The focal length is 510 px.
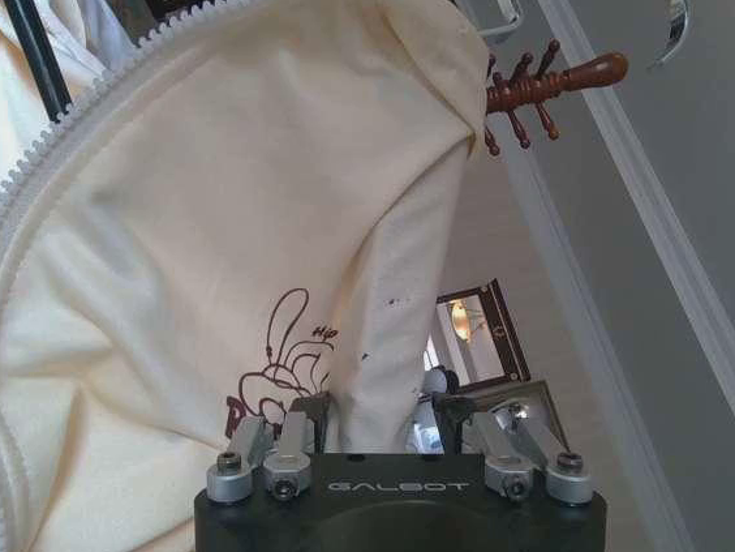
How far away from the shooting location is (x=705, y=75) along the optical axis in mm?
2345

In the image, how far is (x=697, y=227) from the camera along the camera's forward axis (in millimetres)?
2617

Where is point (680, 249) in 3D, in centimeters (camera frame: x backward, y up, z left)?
(-273.1, 13.8, -166.2)

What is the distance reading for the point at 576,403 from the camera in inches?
136.34

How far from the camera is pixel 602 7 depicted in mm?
2964

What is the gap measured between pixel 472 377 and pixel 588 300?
3.361 ft

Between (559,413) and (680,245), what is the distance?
53.11 inches

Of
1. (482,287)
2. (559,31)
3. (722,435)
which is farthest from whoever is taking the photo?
(482,287)

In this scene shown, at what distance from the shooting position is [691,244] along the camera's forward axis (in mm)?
2690

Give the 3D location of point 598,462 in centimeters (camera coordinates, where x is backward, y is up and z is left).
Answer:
(-329.4, -121.3, -150.3)

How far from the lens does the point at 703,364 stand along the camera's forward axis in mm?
2624

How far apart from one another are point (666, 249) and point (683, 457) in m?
1.245

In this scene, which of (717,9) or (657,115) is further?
(657,115)

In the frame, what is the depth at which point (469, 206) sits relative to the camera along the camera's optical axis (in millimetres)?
4013

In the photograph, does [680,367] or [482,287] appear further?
[482,287]

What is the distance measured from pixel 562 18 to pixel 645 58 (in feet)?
2.719

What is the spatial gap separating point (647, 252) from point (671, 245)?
0.454 feet

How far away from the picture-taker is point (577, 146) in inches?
132.24

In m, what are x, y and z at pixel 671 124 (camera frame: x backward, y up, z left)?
(-2.629, 0.767, -1.543)

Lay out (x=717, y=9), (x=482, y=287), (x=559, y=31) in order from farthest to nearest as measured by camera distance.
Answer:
1. (x=482, y=287)
2. (x=559, y=31)
3. (x=717, y=9)

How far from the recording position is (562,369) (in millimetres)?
3548

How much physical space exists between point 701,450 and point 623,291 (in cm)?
99.1
